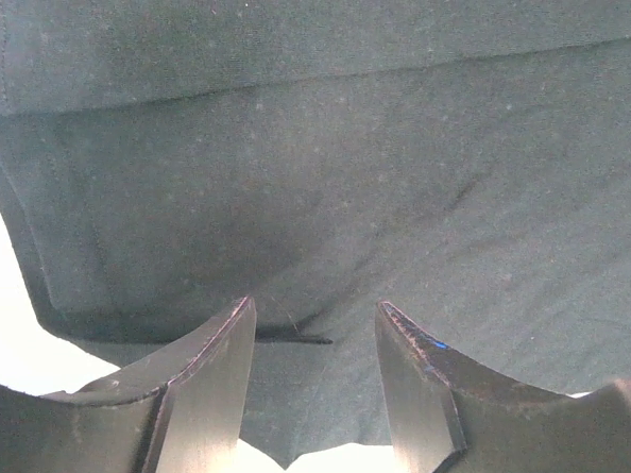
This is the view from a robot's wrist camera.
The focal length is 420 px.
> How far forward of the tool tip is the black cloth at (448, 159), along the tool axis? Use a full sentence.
For the fingertips to be even with the black cloth, the arm must advance 6.9 centimetres.
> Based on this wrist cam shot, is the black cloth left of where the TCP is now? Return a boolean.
false
